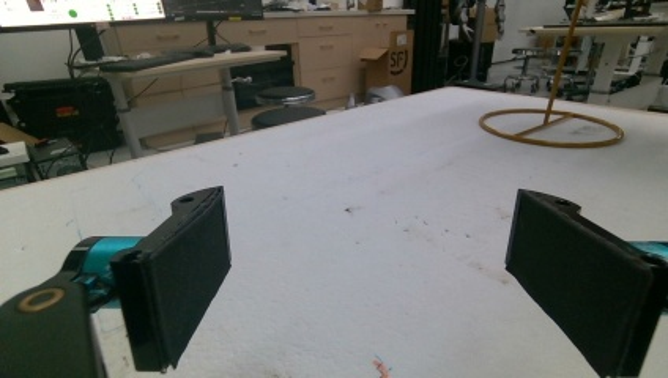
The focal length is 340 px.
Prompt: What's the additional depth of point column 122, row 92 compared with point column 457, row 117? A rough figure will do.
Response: 106cm

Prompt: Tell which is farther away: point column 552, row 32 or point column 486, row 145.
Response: point column 552, row 32

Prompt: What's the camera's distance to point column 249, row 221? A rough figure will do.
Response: 26cm

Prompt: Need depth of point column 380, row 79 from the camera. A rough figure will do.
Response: 311cm

